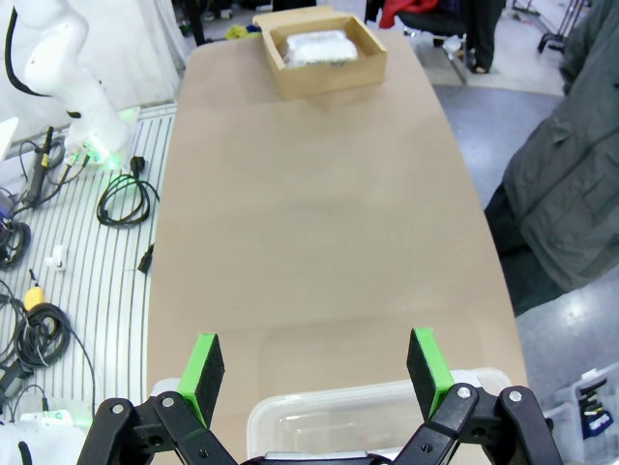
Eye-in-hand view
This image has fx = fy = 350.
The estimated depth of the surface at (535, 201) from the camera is 63.7 centimetres.
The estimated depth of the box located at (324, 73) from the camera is 69.2 centimetres.
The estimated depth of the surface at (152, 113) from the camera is 93.2 centimetres.
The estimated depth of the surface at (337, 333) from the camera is 51.0 centimetres.
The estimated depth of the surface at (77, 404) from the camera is 56.4 centimetres.
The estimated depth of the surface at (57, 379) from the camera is 59.0 centimetres.
